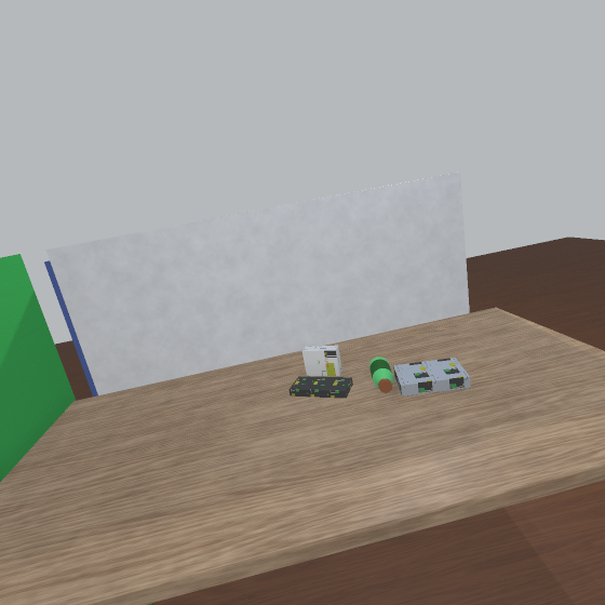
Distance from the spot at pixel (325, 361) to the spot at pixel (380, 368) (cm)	16.4 cm
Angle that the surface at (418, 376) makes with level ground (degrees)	0 degrees
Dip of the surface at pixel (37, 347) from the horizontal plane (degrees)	90 degrees
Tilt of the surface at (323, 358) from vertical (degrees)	0 degrees
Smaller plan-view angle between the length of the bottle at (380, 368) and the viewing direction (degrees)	6 degrees
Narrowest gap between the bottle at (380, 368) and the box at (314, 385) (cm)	4.7 cm
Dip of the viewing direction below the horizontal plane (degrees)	15 degrees
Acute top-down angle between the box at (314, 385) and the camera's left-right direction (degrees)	21 degrees
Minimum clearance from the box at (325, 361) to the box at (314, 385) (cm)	4.0 cm
